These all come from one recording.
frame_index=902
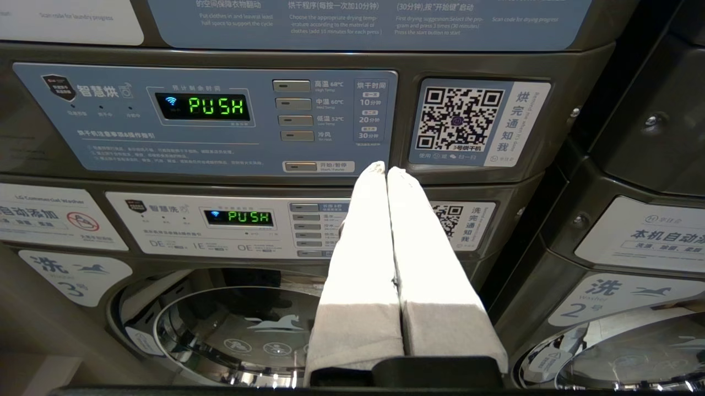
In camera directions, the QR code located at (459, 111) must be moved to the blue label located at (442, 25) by 1 inch to the left, 2 inches up and 2 inches back.
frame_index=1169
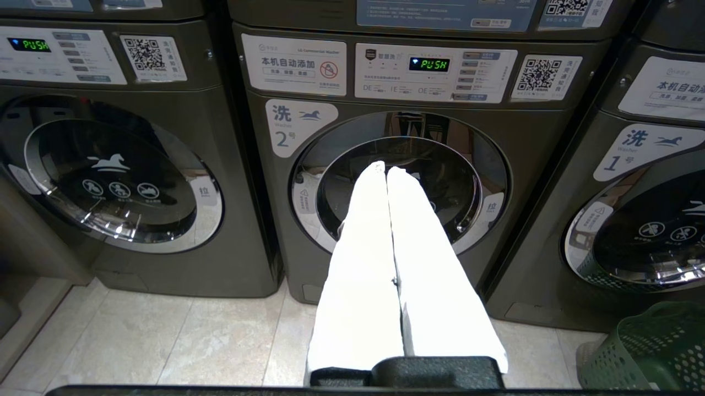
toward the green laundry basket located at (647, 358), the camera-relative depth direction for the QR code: farther
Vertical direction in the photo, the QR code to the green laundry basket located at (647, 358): down.
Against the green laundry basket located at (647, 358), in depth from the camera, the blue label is closer.
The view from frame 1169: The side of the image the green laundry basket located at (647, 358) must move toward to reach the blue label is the left.
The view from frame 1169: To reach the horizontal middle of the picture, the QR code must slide right.
